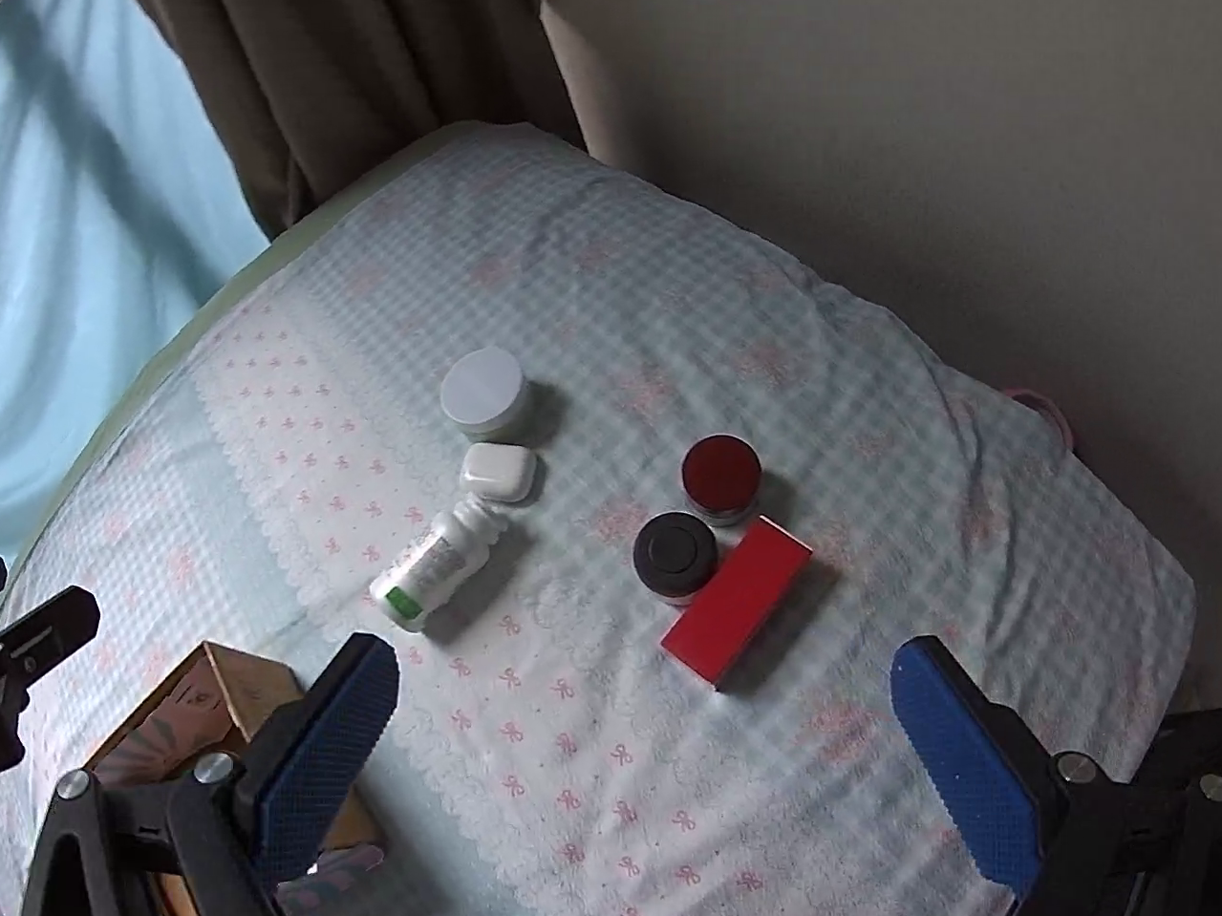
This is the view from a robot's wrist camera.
Question: In this image, would the glossy red box located at 721,621 be right or left of the bottle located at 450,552?
Answer: Right.

Question: Which way, up or down in the image, would the small white case located at 493,470 have to slide to end up at the glossy red box located at 721,621?
Answer: Down.

Question: Which side of the black-lidded jar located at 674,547 is the bottle on in the image, left or right?
Answer: Left.

Question: Can you confirm whether the glossy red box located at 721,621 is narrower than 0.02 meters?
Answer: No.

Question: To put the small white case located at 493,470 where the glossy red box located at 721,621 is, should it go right or left in the photo?
Answer: Right.

Question: Given a 0.09 meters finger opening, is the black-lidded jar too wide?
Answer: No.

